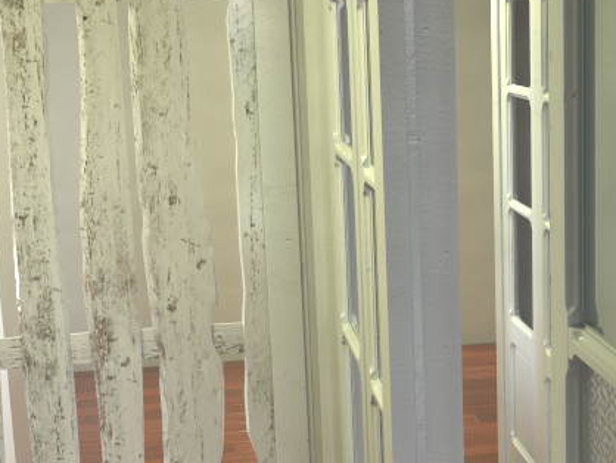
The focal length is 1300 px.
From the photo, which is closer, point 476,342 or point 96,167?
point 96,167

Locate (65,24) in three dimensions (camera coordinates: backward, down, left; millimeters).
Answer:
(-7033, -1099, 1287)

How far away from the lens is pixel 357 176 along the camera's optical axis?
270 centimetres

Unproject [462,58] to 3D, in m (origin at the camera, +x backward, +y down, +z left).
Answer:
(-7.25, -0.96, -0.86)

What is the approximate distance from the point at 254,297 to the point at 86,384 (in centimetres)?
354

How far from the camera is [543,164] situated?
4.48 metres

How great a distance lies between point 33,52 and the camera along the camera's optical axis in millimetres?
3595

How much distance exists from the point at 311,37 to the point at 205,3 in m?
4.00

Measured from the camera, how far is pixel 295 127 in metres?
3.66

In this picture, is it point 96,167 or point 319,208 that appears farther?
point 96,167

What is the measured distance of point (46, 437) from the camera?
3773 millimetres

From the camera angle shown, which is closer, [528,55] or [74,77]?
[528,55]

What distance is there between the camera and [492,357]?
284 inches

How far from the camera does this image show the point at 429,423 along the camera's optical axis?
2114 mm

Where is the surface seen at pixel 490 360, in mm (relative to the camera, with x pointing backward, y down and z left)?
(-7167, 713, -1007)

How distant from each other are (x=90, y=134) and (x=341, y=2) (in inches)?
37.3

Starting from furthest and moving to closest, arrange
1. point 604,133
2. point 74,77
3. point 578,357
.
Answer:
1. point 74,77
2. point 578,357
3. point 604,133

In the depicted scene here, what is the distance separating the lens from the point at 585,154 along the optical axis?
4.26 feet

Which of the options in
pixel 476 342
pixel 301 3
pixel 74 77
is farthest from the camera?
pixel 476 342

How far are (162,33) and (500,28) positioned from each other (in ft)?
5.83

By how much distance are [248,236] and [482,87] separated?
151 inches

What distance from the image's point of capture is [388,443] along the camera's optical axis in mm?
2158

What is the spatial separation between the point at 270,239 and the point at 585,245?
240 cm
